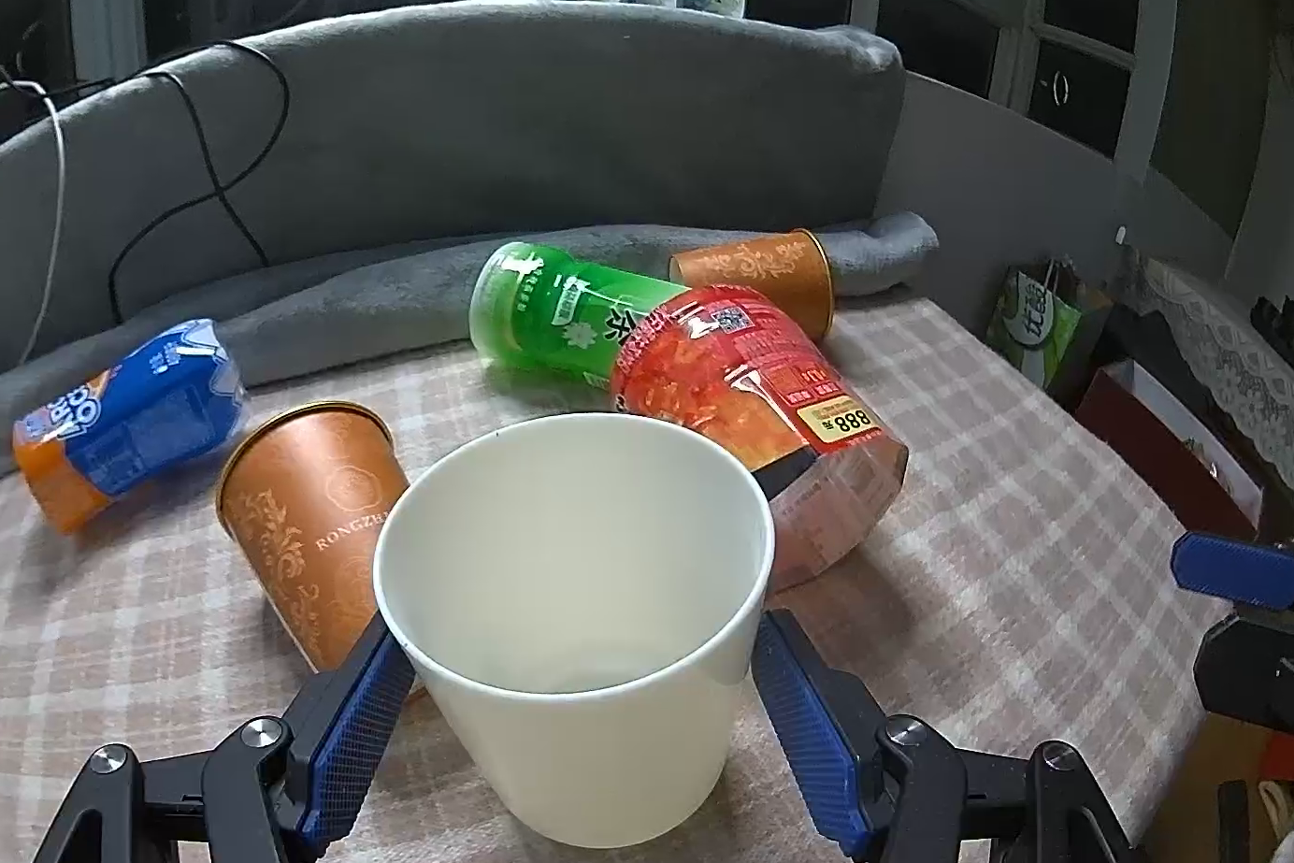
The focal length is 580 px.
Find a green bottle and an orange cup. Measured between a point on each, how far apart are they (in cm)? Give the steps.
Green bottle: at (540, 306), depth ~ 26.3 cm
Orange cup: at (307, 491), depth ~ 15.7 cm
Offset in the image plane ~ 10.3 cm
Depth offset = 26.3 - 15.7 = 10.6 cm
Distance = sqrt(offset in the image plane**2 + depth offset**2) = sqrt(10.3**2 + 10.6**2) = 14.8 cm
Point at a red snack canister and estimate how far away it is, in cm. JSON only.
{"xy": [723, 365], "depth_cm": 18.5}
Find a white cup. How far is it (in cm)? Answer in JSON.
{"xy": [572, 576], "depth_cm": 14.8}
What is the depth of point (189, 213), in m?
0.256
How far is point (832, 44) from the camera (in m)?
0.318
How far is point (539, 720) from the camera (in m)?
0.081
